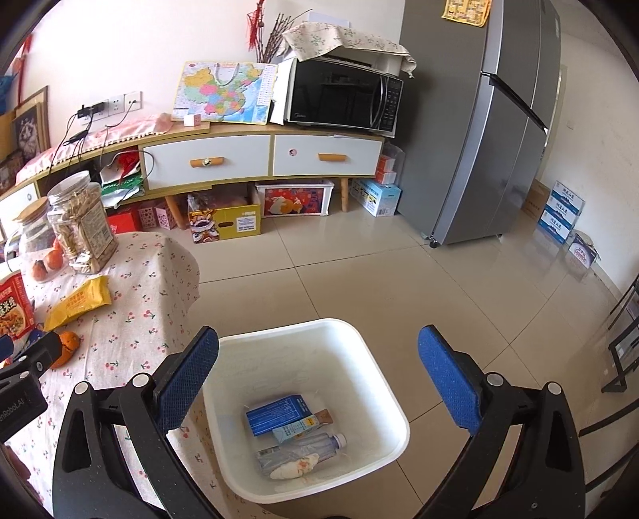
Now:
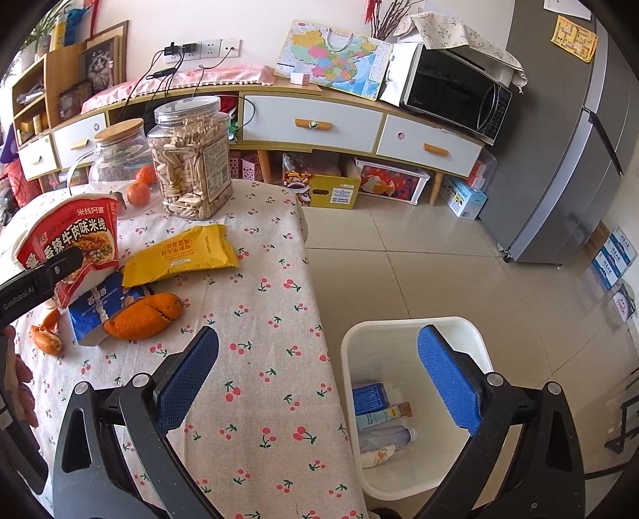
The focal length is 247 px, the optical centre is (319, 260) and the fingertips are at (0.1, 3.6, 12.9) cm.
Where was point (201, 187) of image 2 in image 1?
[87, 248]
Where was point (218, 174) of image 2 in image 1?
[98, 234]
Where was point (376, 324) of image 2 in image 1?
[240, 337]
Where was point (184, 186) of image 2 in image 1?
[78, 248]
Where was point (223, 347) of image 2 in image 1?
[101, 366]
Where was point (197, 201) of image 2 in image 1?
[87, 259]
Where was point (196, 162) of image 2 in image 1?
[78, 229]
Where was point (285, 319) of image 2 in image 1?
[141, 341]
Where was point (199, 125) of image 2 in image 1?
[76, 199]
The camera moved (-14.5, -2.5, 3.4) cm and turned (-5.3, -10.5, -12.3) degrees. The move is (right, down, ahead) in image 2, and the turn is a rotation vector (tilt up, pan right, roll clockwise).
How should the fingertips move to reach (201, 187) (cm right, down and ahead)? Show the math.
Same point in image 1: (87, 248)
Lens distortion: too large to triangulate
Estimated depth ≈ 26.7 cm
Right of the camera ≈ -14.5 cm
Down from the camera ≈ -8.9 cm
From the fingertips = (right, down, depth) − fingertips = (-14.5, -8.9, 26.7) − (0.1, 3.6, 12.9) = (-14.6, -12.5, 13.8) cm
Between the fingers? no
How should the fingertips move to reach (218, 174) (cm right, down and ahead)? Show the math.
Same point in image 1: (98, 234)
Lens distortion: too large to triangulate
Estimated depth ≈ 28.6 cm
Right of the camera ≈ -13.1 cm
Down from the camera ≈ -11.2 cm
From the fingertips = (right, down, depth) − fingertips = (-13.1, -11.2, 28.6) − (0.1, 3.6, 12.9) = (-13.2, -14.8, 15.7) cm
Between the fingers? no
